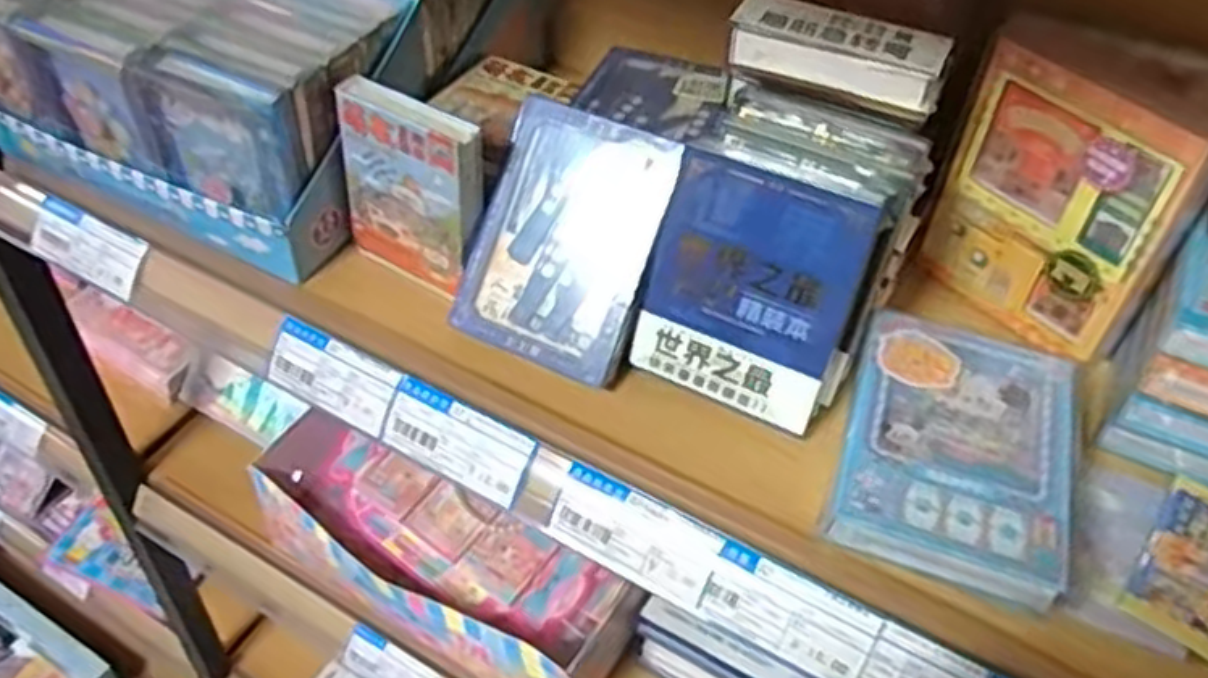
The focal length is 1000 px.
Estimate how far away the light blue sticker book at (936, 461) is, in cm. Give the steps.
Edges: (844, 433), (1074, 496)
Actual size ≈ 10.5 cm
Size in the image = √((1074 − 844)² + (496 − 433)²) = 238 px
Distance from the camera = focal length × actual size / size in the image = 1000 × 10.5 / 238 = 44.1 cm
